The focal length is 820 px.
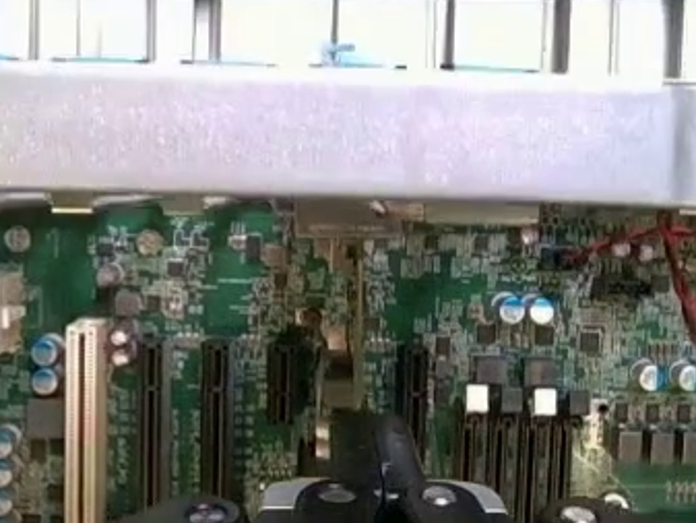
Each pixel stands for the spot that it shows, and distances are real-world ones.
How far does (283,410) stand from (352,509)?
145mm

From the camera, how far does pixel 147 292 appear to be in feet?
0.841

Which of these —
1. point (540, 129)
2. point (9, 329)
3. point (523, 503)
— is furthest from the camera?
point (523, 503)

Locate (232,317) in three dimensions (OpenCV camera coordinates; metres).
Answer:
(-0.037, 0.018, 0.258)

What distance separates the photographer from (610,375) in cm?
26.6

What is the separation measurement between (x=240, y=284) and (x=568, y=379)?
0.109m

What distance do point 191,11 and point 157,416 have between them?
0.432ft

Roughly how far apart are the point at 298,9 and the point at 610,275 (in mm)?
133

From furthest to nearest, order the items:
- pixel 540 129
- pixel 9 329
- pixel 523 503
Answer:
pixel 523 503
pixel 9 329
pixel 540 129

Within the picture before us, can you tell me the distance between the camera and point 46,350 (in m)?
0.250

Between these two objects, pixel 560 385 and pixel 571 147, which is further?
pixel 560 385

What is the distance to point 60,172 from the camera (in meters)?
0.101

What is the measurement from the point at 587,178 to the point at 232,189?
0.046 meters

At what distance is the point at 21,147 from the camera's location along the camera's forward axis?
10.0cm

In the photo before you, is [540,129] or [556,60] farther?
[556,60]

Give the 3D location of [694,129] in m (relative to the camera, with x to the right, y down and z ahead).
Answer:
(0.045, -0.017, 0.108)

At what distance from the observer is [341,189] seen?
104mm

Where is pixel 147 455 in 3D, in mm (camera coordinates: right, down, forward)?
(-63, 61, 256)

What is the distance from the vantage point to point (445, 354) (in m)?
0.263

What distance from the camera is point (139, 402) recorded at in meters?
0.254

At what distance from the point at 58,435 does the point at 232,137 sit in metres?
0.184

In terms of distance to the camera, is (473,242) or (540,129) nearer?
(540,129)

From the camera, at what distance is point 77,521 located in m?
0.248
